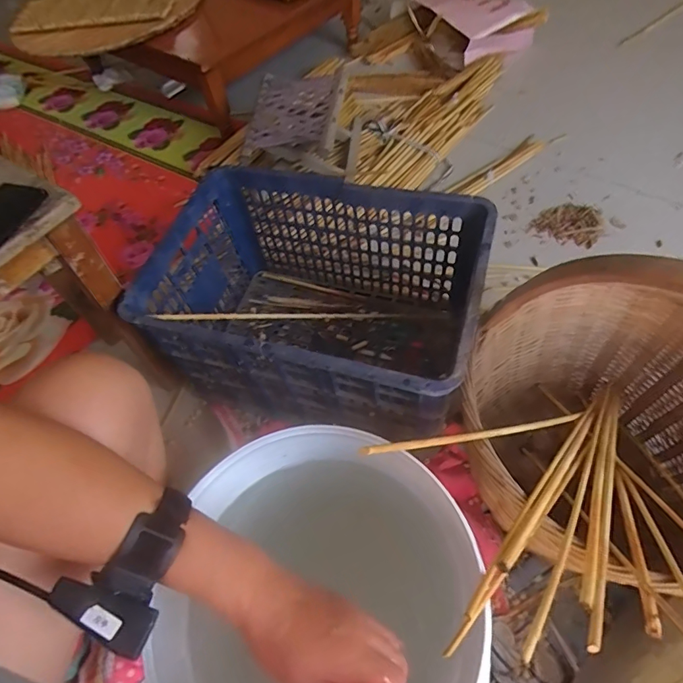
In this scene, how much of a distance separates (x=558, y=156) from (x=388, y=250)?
2.258 feet

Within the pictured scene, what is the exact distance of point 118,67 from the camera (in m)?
1.55

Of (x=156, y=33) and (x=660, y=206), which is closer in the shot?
(x=660, y=206)

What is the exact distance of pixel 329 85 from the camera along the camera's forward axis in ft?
3.52

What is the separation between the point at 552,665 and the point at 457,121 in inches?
49.40

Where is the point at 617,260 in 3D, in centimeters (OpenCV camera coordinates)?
(27.7, -8.1, 45.2)

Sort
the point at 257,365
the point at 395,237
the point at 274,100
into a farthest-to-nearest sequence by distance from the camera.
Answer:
the point at 274,100
the point at 395,237
the point at 257,365

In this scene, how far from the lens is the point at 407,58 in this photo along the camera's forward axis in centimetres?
152.3

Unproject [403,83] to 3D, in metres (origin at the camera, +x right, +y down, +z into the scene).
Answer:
(0.192, -0.797, 1.387)

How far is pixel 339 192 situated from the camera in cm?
75.4

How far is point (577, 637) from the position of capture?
0.60 meters

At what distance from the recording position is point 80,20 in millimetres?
1214

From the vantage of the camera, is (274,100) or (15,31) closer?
(274,100)

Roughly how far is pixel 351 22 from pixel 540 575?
166.2 cm

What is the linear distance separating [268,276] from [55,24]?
3.441 feet

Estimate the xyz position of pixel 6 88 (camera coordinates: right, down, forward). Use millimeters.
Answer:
(-1111, -839, 1493)

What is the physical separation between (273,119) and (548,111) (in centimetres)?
80.0

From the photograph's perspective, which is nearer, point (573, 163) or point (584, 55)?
point (573, 163)

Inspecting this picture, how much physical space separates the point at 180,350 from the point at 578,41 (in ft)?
5.38

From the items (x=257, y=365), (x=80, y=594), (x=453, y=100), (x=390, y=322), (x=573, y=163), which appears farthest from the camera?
(x=453, y=100)

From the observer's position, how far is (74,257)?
22.91 inches

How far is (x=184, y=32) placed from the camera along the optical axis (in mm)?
1292

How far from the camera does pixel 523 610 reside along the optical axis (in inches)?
24.79
